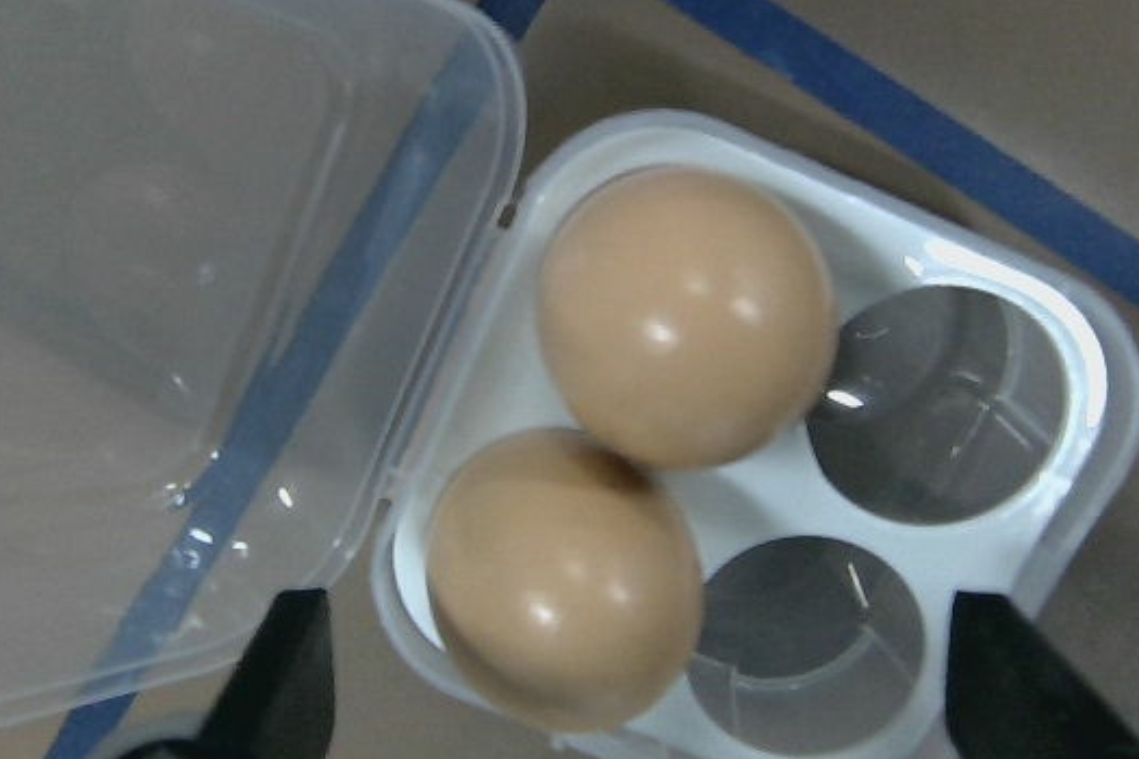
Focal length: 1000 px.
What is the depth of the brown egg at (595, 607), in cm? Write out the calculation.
Actual size ≈ 4.3 cm
Opposite edges: (439, 503), (685, 666)
Apparent size = √((685 - 439)² + (666 - 503)²) = 295 px
Depth = focal length · actual size / apparent size = 1000 · 4.3 / 295 = 14.6 cm
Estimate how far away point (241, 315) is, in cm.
18.6
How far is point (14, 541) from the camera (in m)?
0.196
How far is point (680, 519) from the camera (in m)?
0.150
